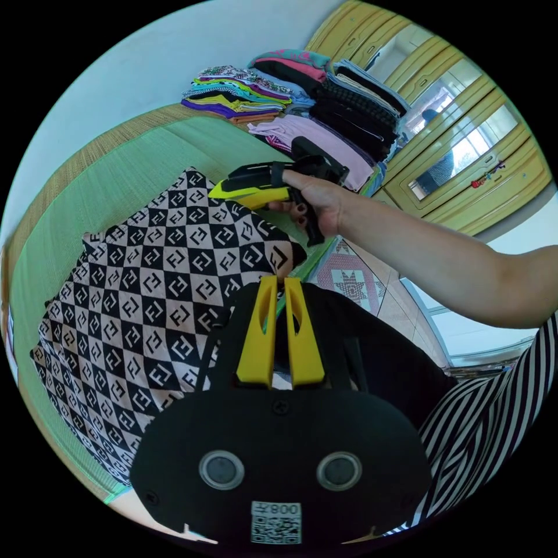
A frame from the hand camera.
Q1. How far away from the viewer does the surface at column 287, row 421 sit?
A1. The surface at column 287, row 421 lies at roughly 4.2cm from the camera.

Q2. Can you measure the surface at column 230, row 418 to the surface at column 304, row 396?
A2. In the real scene, the surface at column 230, row 418 and the surface at column 304, row 396 are separated by 2.7cm, point to point.

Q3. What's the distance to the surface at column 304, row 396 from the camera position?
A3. From the viewpoint of this photo, the surface at column 304, row 396 is 5.0cm away.

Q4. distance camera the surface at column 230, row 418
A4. The camera sees the surface at column 230, row 418 at a depth of 4.2cm.

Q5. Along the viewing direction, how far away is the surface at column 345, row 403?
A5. The camera is separated from the surface at column 345, row 403 by 4.6cm.

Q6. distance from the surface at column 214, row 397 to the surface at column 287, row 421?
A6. The vector from the surface at column 214, row 397 to the surface at column 287, row 421 has a length of 2.8cm.

